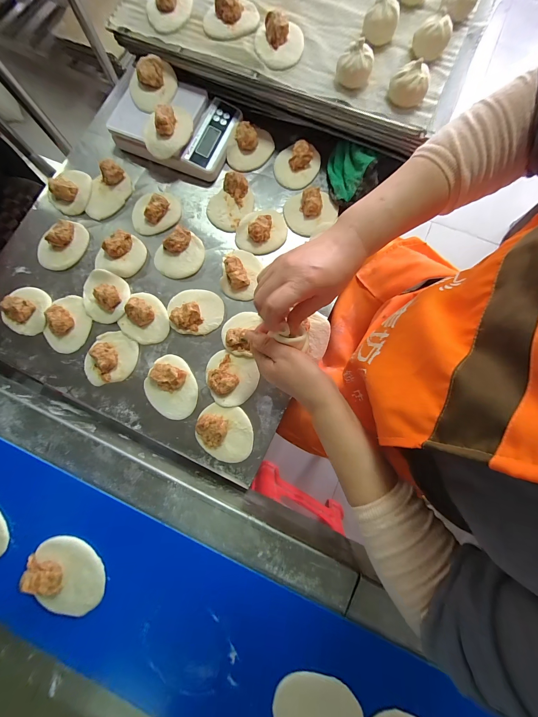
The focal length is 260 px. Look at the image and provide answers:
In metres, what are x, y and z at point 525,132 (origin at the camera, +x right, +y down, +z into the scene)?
(0.246, -0.218, 0.254)

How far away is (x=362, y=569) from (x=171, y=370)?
0.39m

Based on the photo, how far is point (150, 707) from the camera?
1.064 feet

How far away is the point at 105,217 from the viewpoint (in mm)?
500

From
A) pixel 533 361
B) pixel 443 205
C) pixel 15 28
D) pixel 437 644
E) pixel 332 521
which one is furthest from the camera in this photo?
pixel 15 28

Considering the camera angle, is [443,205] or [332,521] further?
[332,521]

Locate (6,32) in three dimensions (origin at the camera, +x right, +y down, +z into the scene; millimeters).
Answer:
(-1435, -1785, 1442)

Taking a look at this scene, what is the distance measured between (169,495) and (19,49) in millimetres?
2505

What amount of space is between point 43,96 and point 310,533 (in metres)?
2.64

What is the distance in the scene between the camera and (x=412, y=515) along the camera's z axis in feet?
0.85

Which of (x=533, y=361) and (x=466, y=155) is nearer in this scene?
(x=533, y=361)

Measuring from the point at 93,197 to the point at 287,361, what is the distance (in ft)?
1.67

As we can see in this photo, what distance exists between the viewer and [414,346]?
0.27m

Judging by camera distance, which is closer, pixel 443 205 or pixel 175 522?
pixel 443 205

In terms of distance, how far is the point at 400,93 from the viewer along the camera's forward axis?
41.8 cm

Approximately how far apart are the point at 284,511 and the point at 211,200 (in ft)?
1.87

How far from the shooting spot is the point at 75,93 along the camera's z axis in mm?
1514

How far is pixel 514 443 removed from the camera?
15.8 centimetres

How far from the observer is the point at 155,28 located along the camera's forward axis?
18.47 inches

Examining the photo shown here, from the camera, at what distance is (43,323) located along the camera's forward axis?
0.45 metres

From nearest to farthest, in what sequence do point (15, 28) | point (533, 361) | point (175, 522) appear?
1. point (533, 361)
2. point (175, 522)
3. point (15, 28)

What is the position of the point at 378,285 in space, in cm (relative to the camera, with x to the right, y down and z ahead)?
(20.7, -13.7, 49.7)

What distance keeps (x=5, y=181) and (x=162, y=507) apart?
2.875ft
